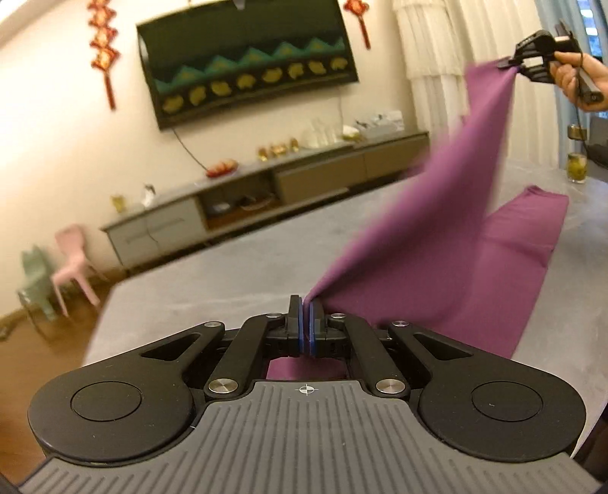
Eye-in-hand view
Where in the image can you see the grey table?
(227,274)

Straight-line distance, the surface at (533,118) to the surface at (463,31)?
0.86 m.

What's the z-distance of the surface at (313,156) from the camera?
1.74 m.

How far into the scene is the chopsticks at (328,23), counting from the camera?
Not in view.

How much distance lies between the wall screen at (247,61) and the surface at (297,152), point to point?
0.73 m.

